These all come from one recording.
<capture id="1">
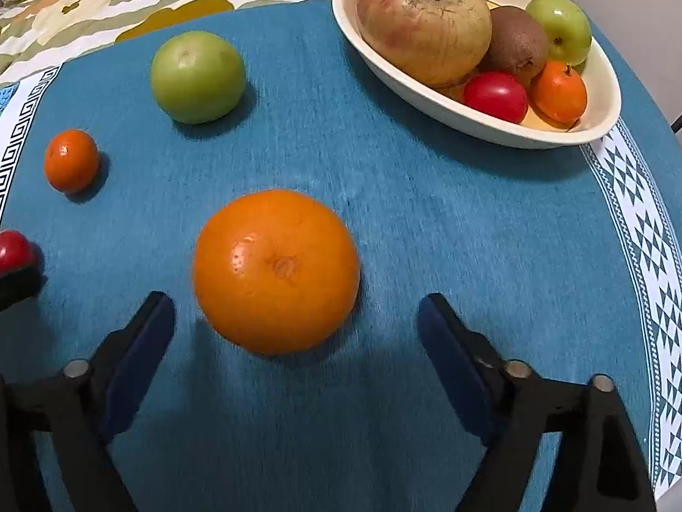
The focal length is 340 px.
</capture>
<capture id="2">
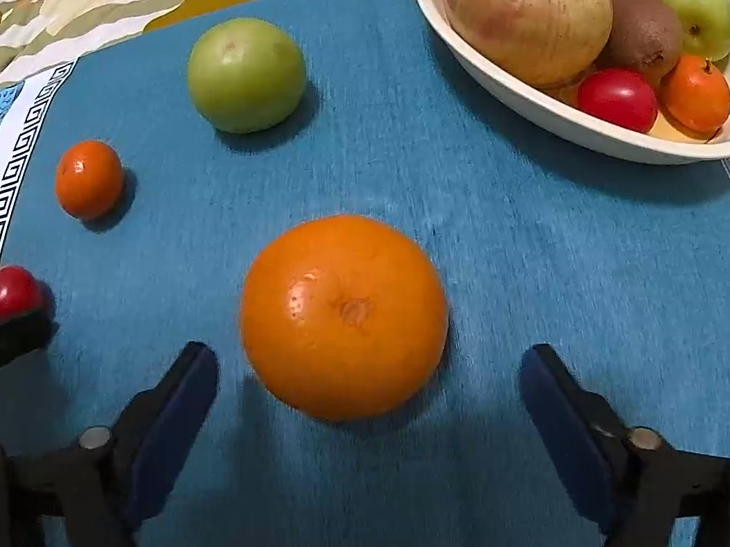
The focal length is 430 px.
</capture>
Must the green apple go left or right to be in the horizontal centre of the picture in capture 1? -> right
